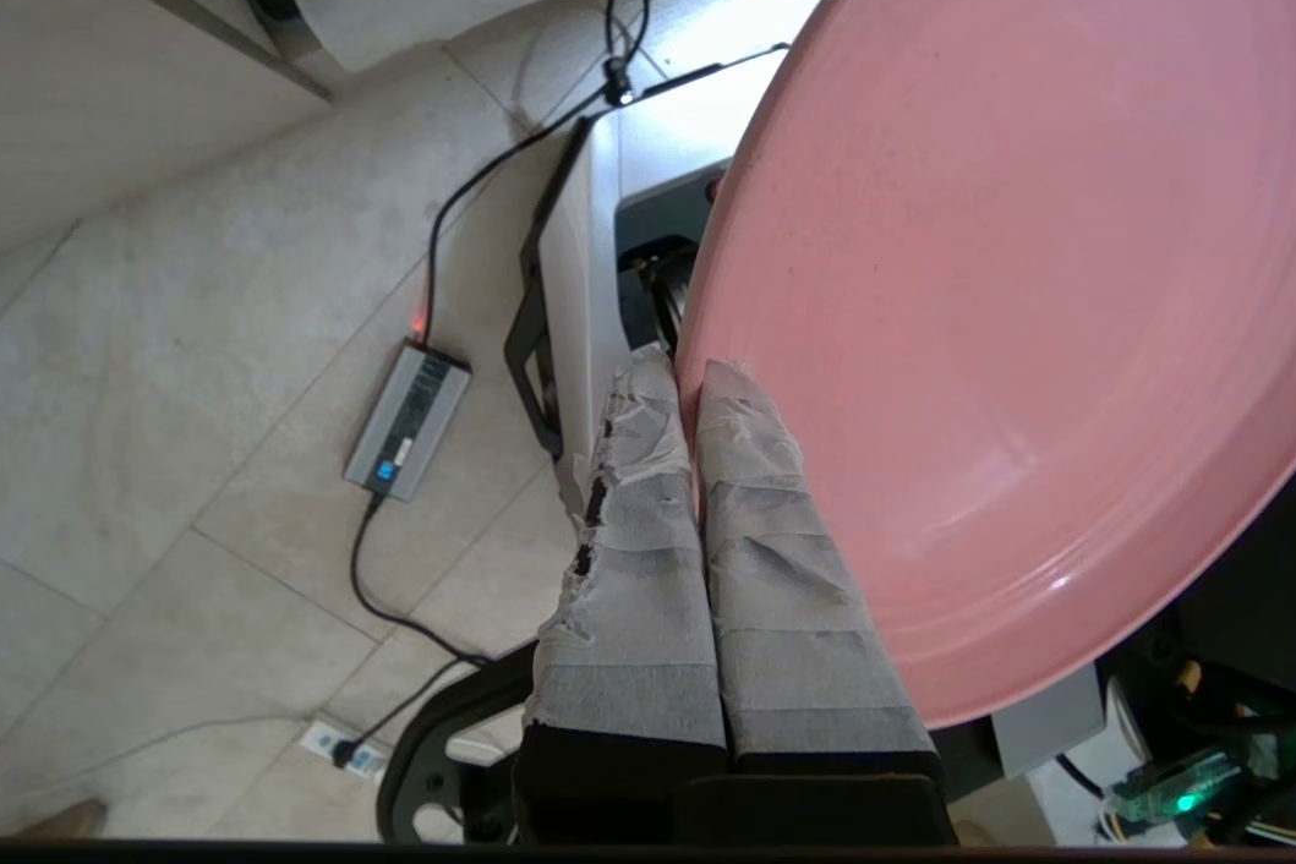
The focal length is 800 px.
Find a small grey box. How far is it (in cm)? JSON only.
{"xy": [425, 388], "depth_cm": 107.4}
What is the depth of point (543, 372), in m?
0.977
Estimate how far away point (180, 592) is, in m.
1.130
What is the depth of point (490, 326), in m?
1.115
